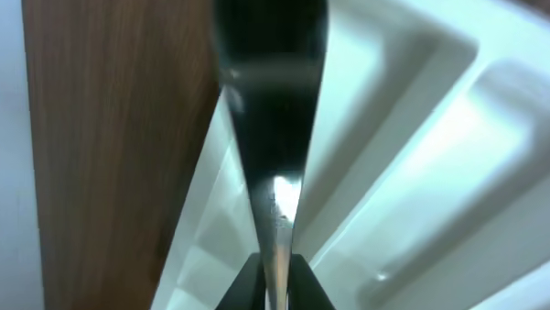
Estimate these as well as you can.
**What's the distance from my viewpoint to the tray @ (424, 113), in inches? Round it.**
about 7 inches

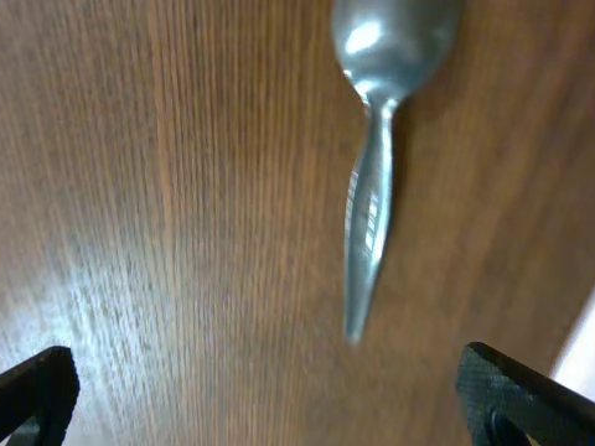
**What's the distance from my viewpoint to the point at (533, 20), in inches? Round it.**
about 4 inches

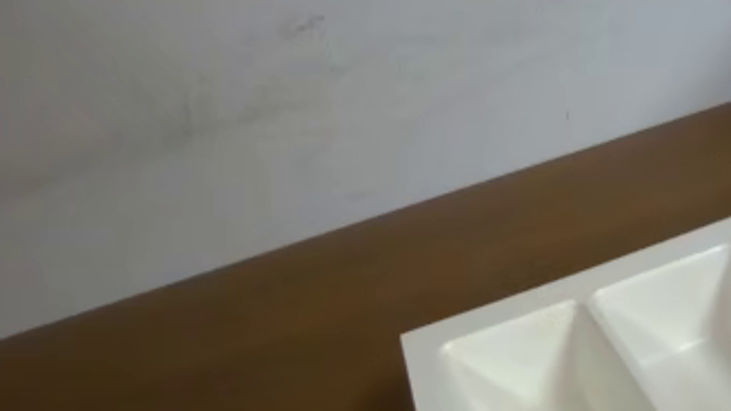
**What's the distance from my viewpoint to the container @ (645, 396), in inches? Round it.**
about 11 inches

